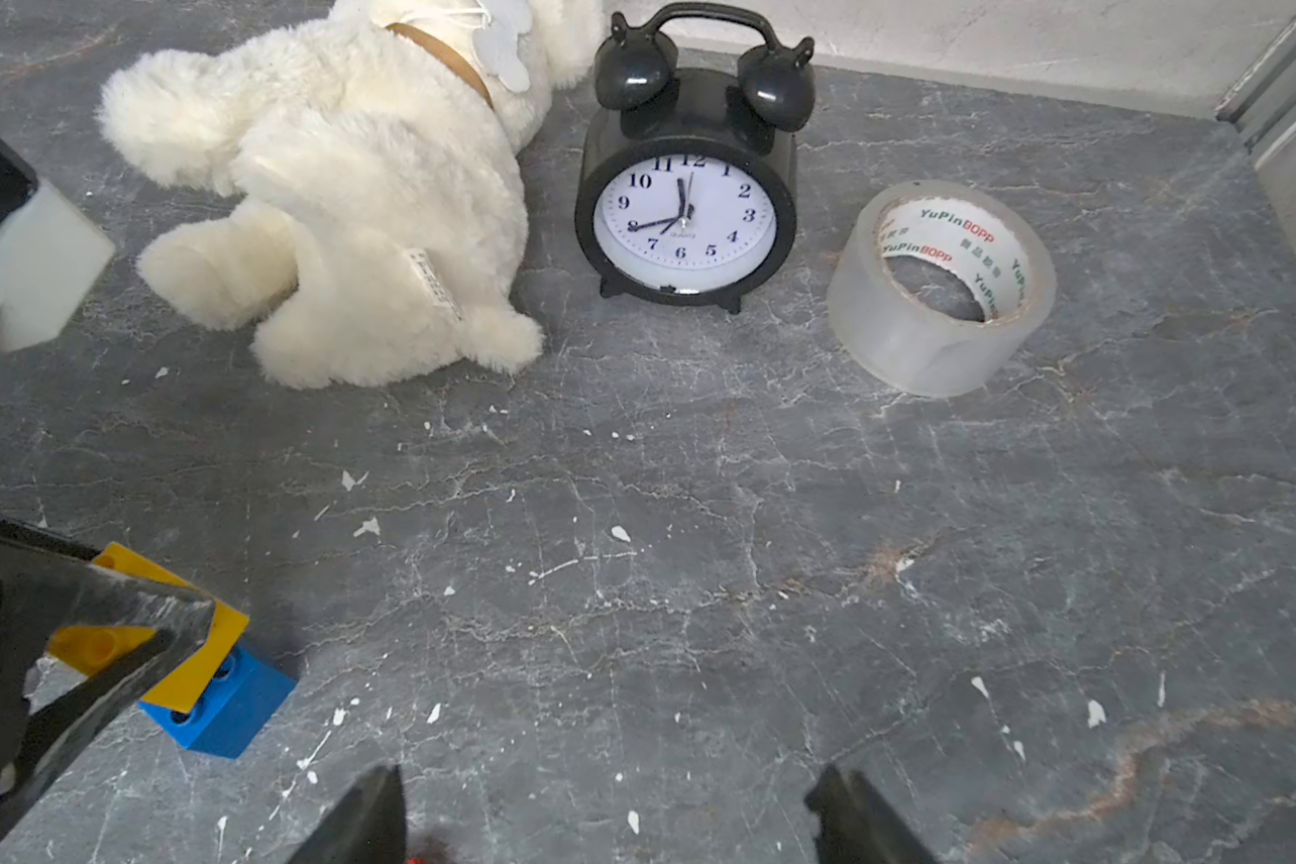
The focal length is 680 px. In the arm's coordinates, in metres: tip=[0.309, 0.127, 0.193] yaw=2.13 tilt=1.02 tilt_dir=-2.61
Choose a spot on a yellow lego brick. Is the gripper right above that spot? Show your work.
Yellow lego brick: pixel (177, 694)
Going straight down, the gripper lands at: (597, 837)
Offset right in the picture: about -0.130 m
Offset up in the picture: about 0.031 m
Picture right, in the arm's axes = (cos(yaw), sin(yaw)) = (cos(2.13), sin(2.13)) = (-0.531, 0.848)
Picture up, in the arm's axes = (-sin(yaw), cos(yaw)) = (-0.848, -0.531)
Move = offset right * picture right + offset up * picture up = -0.130 * (-0.531, 0.848) + 0.031 * (-0.848, -0.531) = (0.043, -0.127) m
Target = tip + move = (0.309, 0.127) + (0.043, -0.127) = (0.352, 0.000) m
Length of the move = sqrt(0.043^2 + (-0.127)^2) = 0.134 m
Lined up (within 0.02 m)? 0.134 >= 0.02, so no
